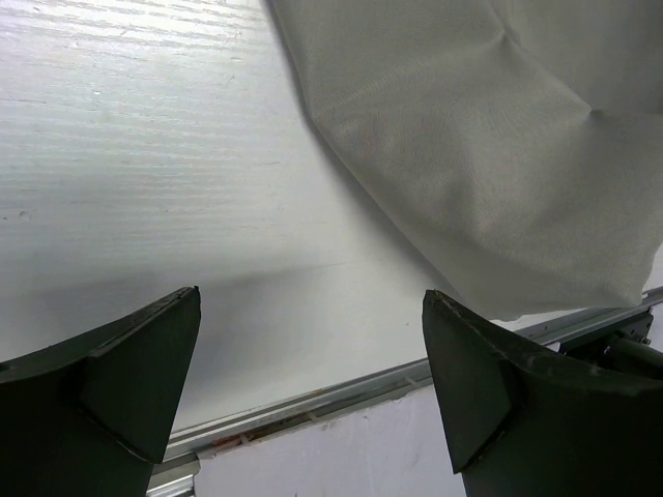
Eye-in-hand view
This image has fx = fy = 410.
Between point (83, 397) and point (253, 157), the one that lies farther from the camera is point (253, 157).
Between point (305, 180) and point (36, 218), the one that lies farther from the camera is point (305, 180).
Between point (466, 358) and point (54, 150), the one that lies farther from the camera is point (54, 150).
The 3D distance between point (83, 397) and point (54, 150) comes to 12 centimetres.
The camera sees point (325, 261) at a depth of 25 centimetres.
